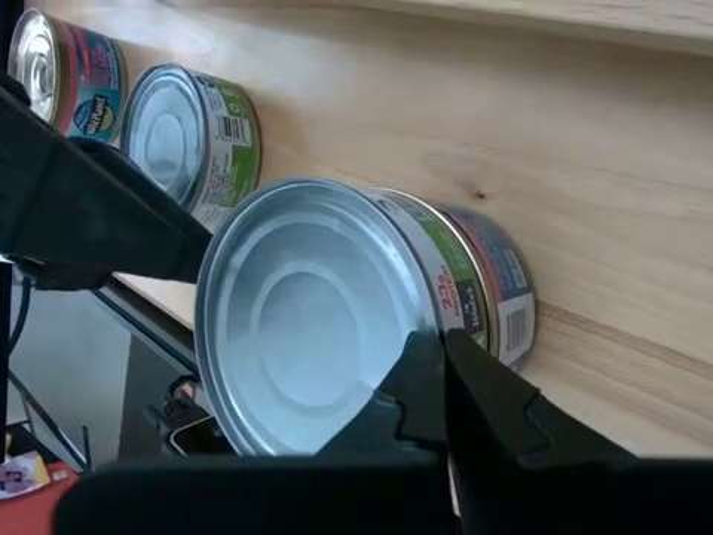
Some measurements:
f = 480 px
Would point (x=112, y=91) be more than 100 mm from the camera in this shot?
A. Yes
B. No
A.
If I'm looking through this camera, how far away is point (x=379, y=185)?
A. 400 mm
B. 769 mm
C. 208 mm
C.
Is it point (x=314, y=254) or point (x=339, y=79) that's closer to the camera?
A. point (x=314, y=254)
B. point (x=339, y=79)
A.
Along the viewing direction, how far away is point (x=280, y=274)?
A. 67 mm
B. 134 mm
B.
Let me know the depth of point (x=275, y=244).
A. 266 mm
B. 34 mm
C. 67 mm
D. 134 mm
D.
